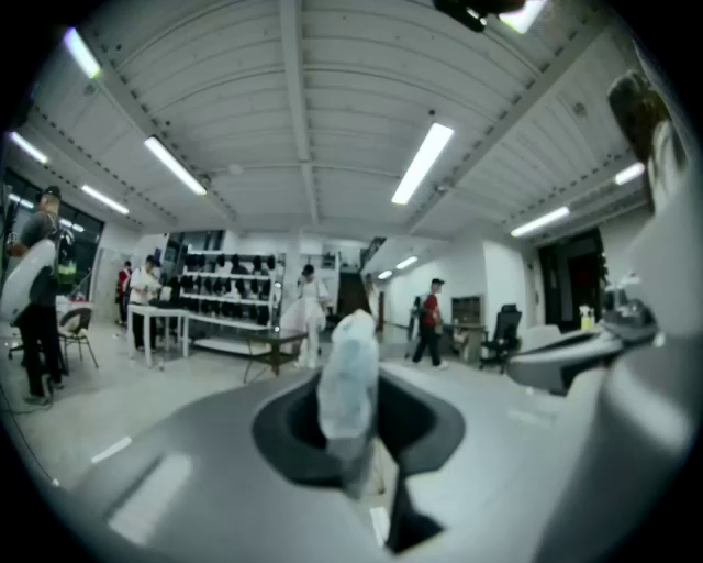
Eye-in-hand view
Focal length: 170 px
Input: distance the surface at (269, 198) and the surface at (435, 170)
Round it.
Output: 275 centimeters
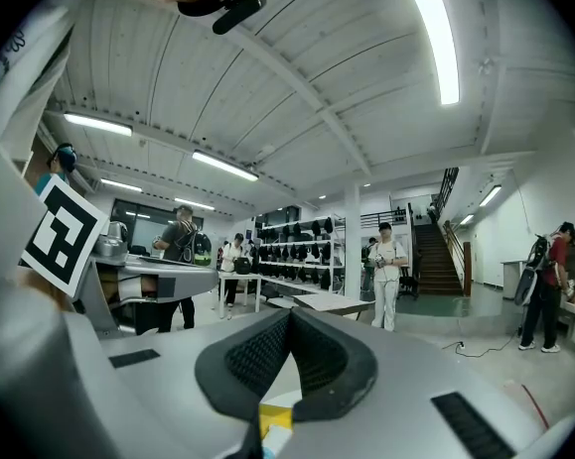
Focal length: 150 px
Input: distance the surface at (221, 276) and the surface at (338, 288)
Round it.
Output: 194 centimeters
